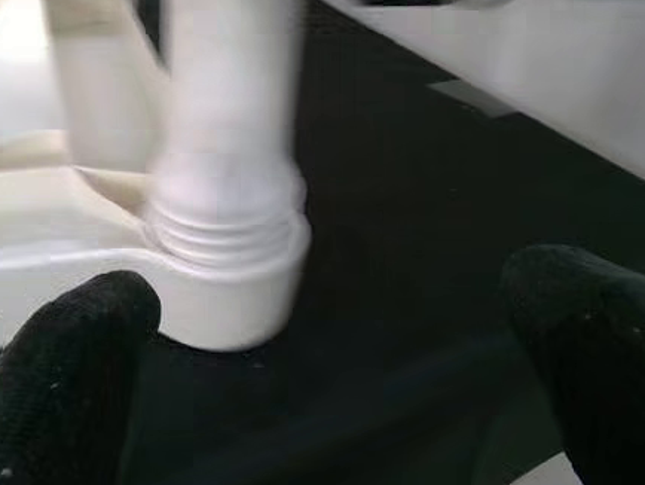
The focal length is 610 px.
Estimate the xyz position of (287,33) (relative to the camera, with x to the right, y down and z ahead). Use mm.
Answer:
(-9, -58, 167)

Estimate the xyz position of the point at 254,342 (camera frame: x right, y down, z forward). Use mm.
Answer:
(-24, 36, 227)

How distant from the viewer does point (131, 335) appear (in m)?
0.084

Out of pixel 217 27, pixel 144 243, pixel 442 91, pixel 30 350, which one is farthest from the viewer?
pixel 442 91

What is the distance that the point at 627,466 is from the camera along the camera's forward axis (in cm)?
7.2

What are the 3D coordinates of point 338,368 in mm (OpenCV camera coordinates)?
(6, 45, 227)

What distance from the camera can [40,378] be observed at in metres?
0.068

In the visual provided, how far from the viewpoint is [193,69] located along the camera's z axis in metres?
0.167

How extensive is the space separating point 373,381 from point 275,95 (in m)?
0.109

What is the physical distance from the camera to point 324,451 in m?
0.208

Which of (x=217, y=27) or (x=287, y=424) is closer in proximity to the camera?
(x=217, y=27)

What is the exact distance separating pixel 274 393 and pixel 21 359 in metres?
0.148

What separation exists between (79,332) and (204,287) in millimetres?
125

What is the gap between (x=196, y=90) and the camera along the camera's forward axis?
0.171 m

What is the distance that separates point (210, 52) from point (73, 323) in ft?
0.340

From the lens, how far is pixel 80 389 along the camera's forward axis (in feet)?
0.226

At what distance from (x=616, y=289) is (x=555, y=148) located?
1.176 feet

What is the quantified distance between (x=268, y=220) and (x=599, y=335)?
13.3 centimetres

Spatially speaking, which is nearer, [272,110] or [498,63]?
[272,110]

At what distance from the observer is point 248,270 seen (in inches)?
7.97

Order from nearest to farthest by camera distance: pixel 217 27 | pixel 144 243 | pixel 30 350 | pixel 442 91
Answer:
pixel 30 350
pixel 217 27
pixel 144 243
pixel 442 91

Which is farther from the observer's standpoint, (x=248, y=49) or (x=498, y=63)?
(x=498, y=63)

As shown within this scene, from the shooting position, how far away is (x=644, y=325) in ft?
0.236
